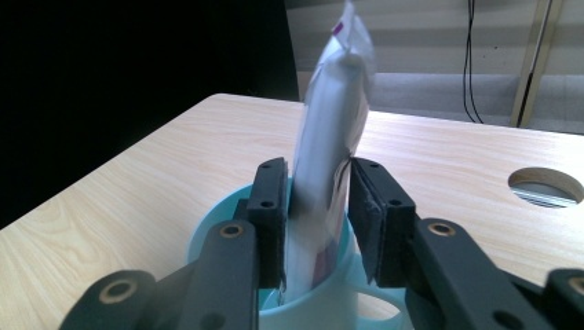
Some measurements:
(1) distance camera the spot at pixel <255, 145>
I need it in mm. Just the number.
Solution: 425
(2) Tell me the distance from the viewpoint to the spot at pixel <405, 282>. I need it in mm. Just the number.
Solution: 77
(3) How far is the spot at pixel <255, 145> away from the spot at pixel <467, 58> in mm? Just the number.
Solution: 1164
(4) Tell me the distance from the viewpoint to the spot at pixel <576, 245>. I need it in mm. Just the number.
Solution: 209
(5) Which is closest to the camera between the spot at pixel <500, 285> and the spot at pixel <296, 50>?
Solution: spot at pixel <500, 285>
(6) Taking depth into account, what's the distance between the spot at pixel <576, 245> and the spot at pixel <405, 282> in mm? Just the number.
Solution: 217
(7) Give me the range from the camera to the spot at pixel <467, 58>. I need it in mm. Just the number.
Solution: 1204
